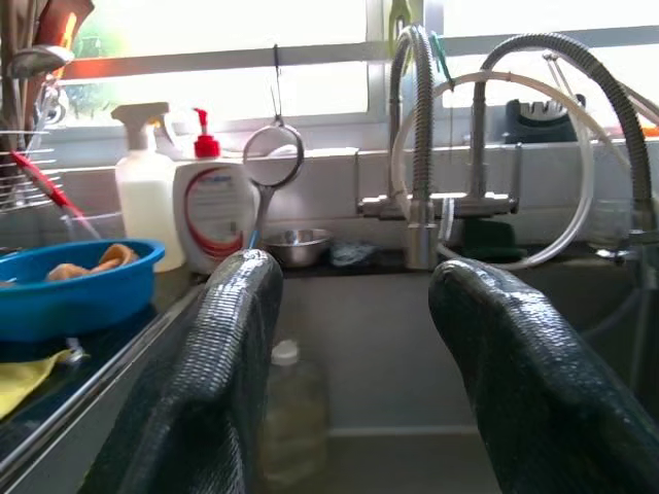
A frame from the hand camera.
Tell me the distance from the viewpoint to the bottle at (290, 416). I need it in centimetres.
I'd estimate 45.9 cm.
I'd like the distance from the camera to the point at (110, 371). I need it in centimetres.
Close to 29.0 cm.
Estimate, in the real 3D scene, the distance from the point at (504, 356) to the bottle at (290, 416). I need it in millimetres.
About 435 mm apart.
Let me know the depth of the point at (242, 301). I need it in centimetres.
Roughly 7.1 cm.
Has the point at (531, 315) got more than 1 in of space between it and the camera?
yes
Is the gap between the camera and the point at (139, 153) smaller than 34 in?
yes
